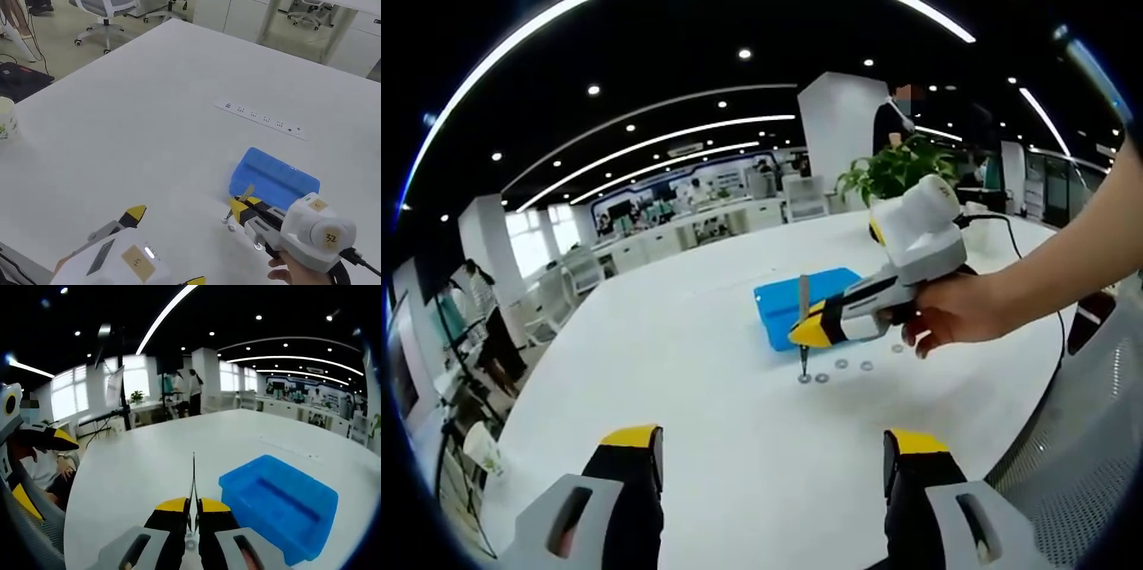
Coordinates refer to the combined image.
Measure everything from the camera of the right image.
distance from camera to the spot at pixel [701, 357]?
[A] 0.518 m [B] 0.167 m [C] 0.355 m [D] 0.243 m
[C]
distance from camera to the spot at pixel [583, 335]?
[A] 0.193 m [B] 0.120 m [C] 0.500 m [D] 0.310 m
[C]
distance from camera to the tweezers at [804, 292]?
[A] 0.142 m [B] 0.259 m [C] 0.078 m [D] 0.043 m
[B]
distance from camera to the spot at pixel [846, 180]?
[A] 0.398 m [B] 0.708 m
[B]
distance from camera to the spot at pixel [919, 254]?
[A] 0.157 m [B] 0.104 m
[A]
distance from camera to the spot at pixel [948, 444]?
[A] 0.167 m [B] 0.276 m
[A]
